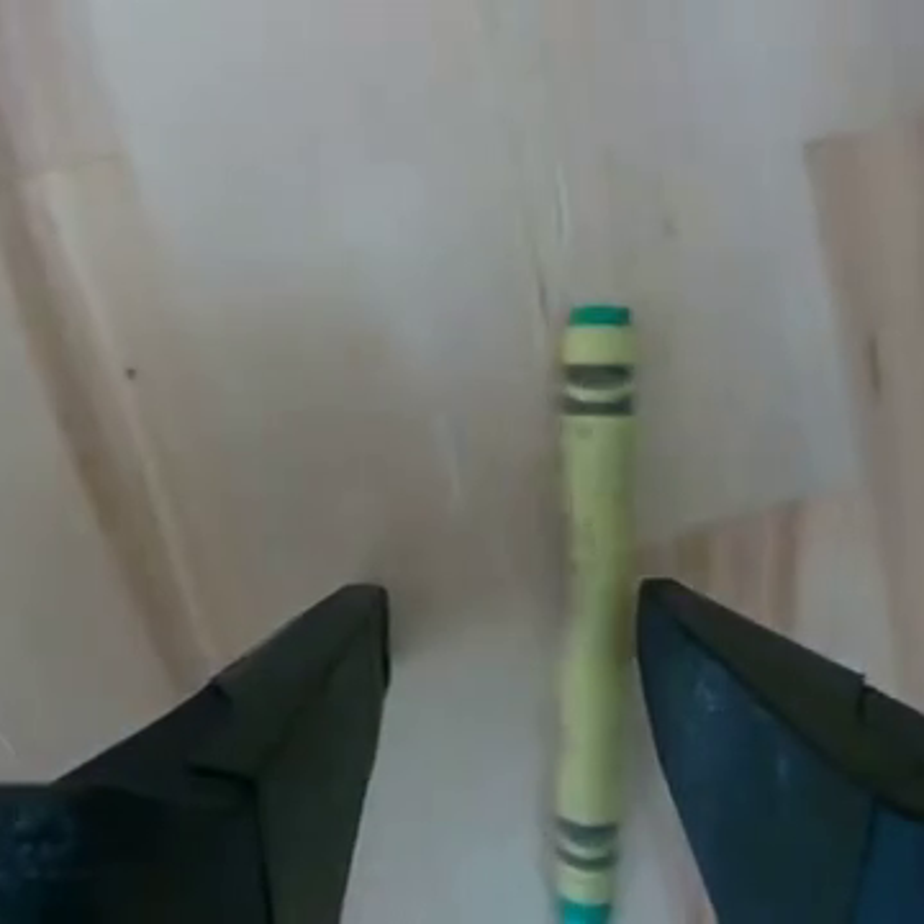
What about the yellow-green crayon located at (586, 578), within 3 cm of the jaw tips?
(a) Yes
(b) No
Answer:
(a)
